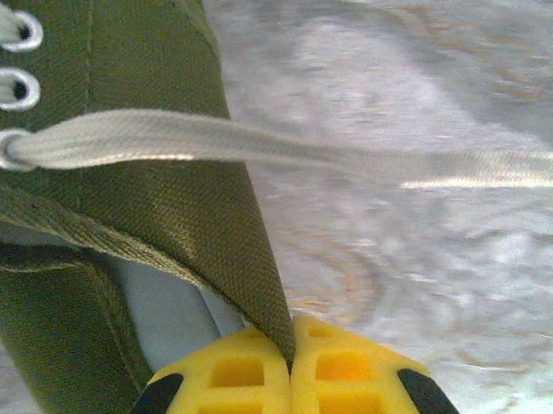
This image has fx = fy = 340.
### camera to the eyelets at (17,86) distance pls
About 7.9 cm.

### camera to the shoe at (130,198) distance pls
About 7.5 cm.

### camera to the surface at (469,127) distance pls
About 16.5 cm.

